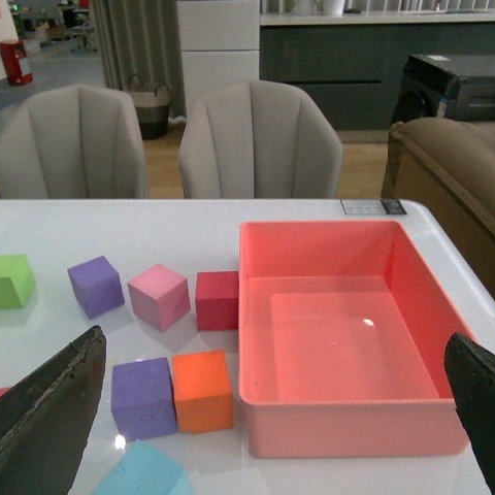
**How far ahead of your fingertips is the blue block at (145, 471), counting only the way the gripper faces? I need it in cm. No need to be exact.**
Approximately 13 cm

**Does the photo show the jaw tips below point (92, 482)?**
No

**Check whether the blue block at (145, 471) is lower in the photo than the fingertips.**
Yes

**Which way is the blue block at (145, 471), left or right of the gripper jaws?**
Left

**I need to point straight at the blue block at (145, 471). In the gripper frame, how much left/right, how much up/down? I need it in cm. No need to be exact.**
9 cm to the left, 27 cm down

